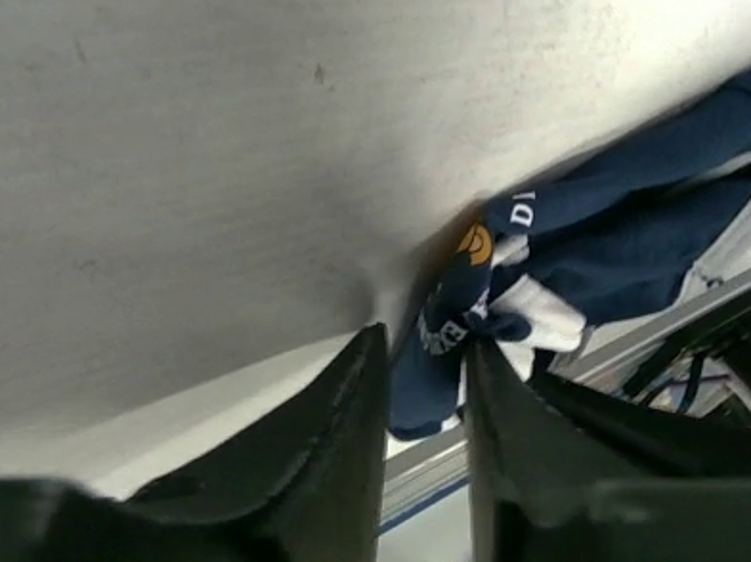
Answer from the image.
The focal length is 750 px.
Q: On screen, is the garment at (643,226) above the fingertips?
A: yes
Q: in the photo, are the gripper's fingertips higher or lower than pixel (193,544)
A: higher
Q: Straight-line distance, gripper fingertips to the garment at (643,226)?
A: about 57 millimetres
